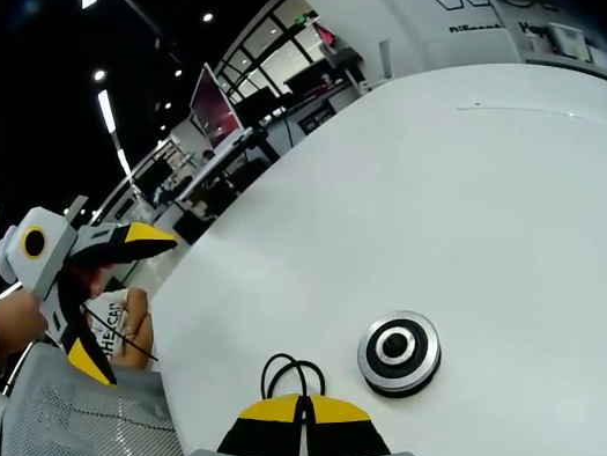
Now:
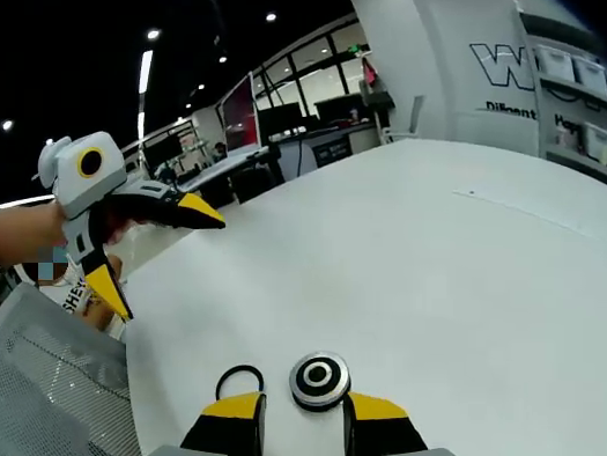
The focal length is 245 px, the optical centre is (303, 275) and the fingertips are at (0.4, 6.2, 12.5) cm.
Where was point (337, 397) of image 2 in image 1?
[429, 372]
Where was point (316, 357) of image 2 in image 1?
[386, 322]
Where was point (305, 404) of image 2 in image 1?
[386, 391]
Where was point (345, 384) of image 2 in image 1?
[435, 350]
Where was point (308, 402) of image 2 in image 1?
[389, 388]
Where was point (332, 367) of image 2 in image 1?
[413, 331]
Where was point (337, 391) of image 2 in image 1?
[427, 365]
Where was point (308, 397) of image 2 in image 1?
[388, 381]
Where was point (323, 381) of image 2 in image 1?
[405, 354]
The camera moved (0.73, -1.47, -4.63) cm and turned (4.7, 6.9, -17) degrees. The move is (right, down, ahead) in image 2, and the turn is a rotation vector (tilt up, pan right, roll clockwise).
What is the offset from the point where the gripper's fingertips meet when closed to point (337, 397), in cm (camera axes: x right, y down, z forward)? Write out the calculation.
In image 1: (429, 372)
Lens distortion: too large to triangulate
Estimated depth ≈ 14.4 cm
Right of the camera ≈ 2.2 cm
Down from the camera ≈ 8.0 cm
From the fingertips = (right, down, depth) - fingertips = (2.2, 8.0, 14.4) - (0.4, 6.2, 12.5) = (1.8, 1.8, 1.9) cm
Between the fingers? no
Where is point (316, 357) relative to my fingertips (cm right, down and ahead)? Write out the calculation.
In image 1: (386, 322)
Lens distortion: too large to triangulate
Estimated depth ≈ 17.1 cm
Right of the camera ≈ 0.9 cm
Down from the camera ≈ 6.0 cm
From the fingertips = (right, down, depth) - fingertips = (0.9, 6.0, 17.1) - (0.4, 6.2, 12.5) = (0.5, -0.2, 4.6) cm
Between the fingers? no
